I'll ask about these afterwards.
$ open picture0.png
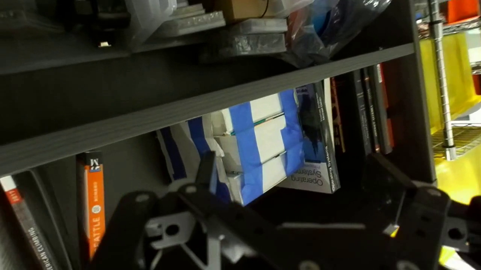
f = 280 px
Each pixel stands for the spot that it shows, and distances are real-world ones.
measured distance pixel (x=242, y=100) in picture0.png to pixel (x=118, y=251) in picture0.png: 31.1 centimeters
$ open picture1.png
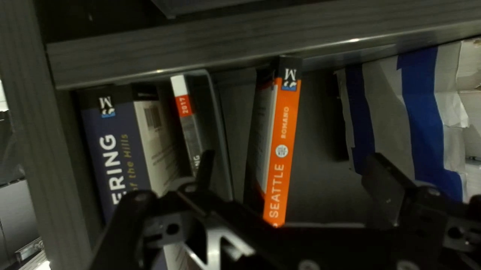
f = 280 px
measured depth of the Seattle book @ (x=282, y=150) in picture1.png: 16.9 centimeters
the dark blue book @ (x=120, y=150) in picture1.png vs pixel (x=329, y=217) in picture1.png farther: Pixel (x=329, y=217) in picture1.png
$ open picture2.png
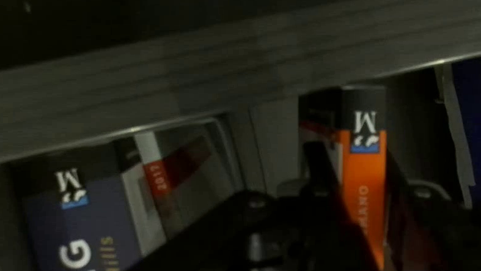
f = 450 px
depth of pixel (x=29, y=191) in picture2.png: 14.7 centimeters
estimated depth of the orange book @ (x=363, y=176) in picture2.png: 14.5 centimeters
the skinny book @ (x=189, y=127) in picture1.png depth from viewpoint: 17.9 centimeters
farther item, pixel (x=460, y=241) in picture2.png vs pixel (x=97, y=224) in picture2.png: Pixel (x=97, y=224) in picture2.png
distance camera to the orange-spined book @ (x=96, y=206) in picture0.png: 26.9 centimeters
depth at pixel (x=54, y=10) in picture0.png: 47.0 centimeters
